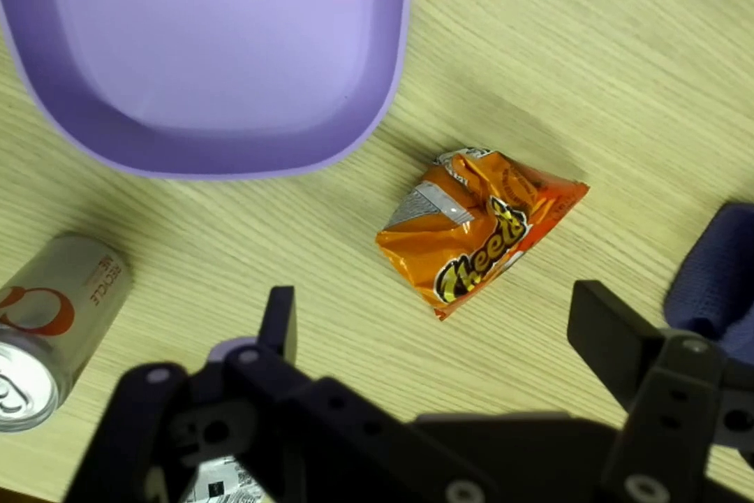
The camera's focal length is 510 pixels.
Query: Which of the purple tray and the navy cloth is at the front, depth-wise? Tell me briefly.
Result: The purple tray is closer to the camera.
Query: What's the length of the vector from the navy cloth located at (725,272) to the purple tray located at (222,77)? Tell me briefly.
Result: Close to 12.8 inches.
Query: Test: the orange snack bag width greater than 4 inches?
Result: Nope.
Query: Is it the orange snack bag or the table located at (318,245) that's closer to the camera? Tell me briefly.
Result: The orange snack bag is closer to the camera.
